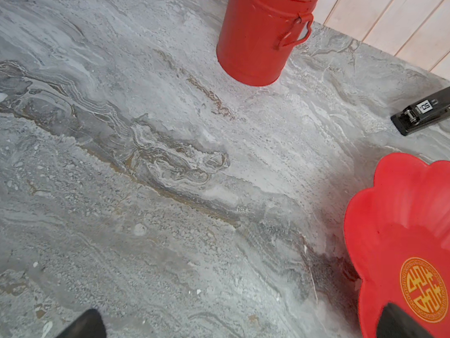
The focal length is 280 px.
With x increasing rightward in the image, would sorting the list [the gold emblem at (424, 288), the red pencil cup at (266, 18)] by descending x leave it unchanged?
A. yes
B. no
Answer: A. yes
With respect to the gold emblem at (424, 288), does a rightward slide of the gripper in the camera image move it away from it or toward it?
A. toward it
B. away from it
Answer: A. toward it
